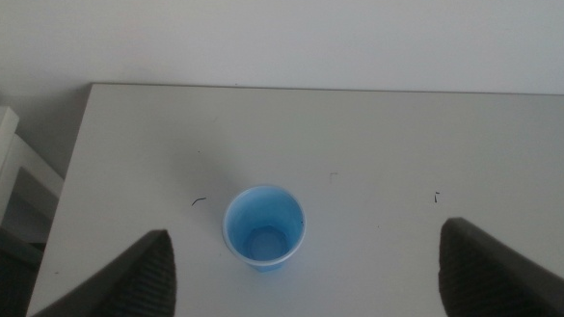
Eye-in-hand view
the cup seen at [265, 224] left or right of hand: left
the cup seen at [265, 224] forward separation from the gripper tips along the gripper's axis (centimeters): 29.1
